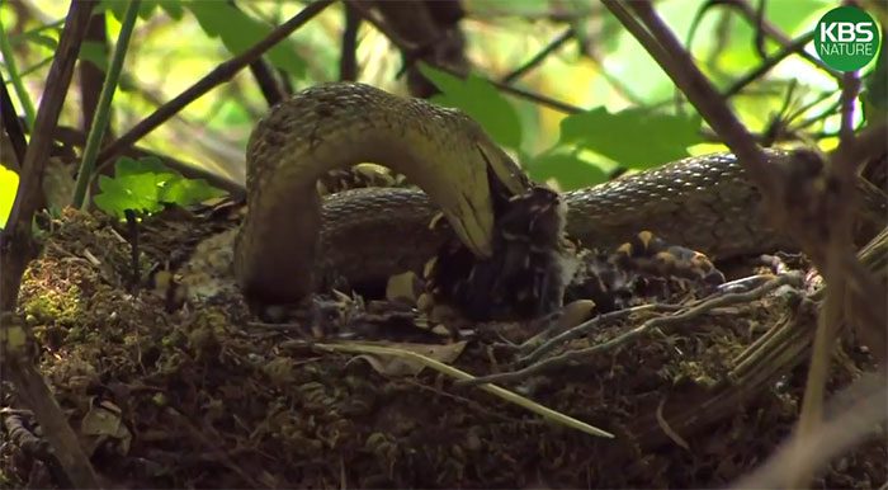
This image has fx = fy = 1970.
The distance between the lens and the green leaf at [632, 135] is 85.4cm.
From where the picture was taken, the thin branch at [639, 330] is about 73.1cm away.
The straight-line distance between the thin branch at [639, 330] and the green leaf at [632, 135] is 14.7cm.
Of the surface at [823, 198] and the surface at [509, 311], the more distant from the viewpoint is the surface at [509, 311].
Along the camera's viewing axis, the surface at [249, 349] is 74.6cm out.
